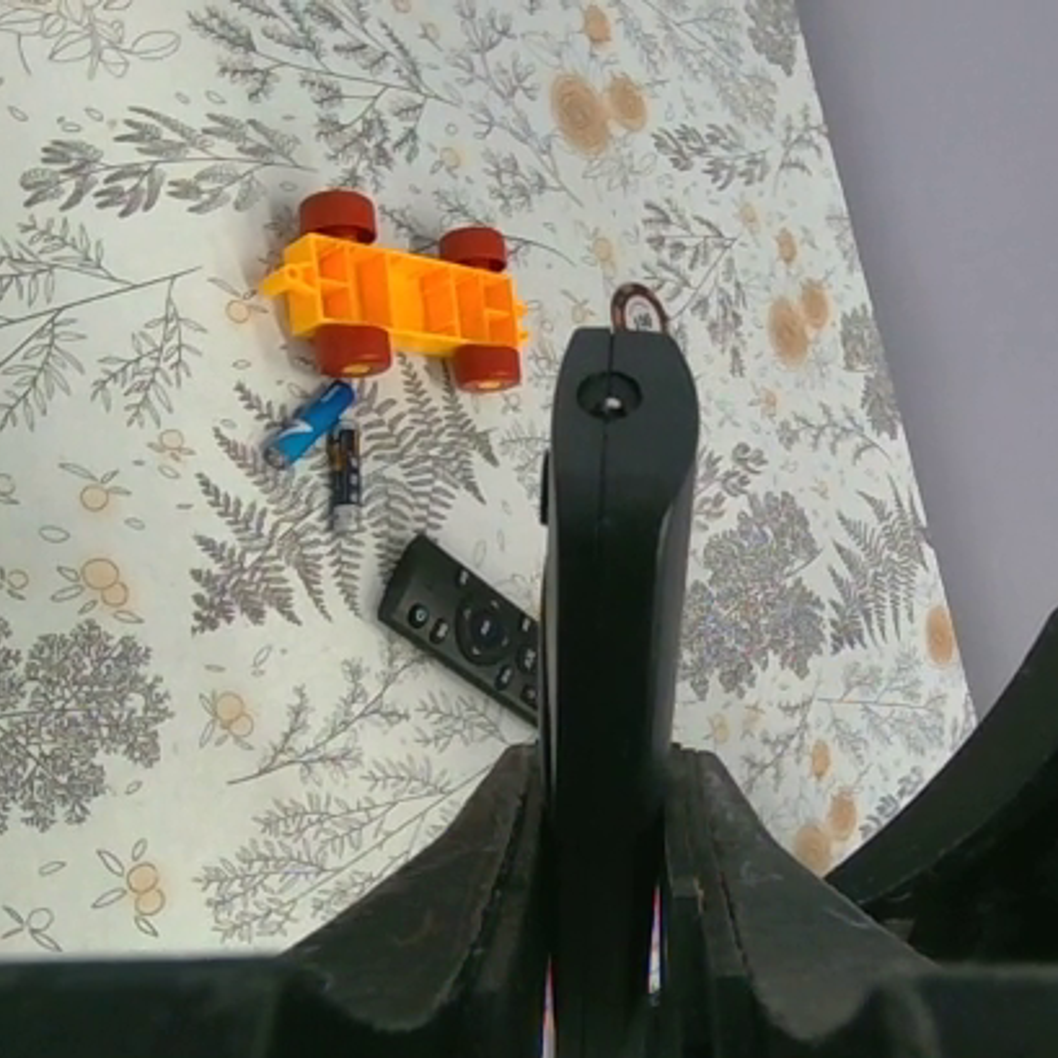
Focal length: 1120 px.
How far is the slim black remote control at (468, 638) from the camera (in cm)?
45.8
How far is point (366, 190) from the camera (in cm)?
43.8
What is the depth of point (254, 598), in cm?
38.5
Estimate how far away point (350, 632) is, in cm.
41.4
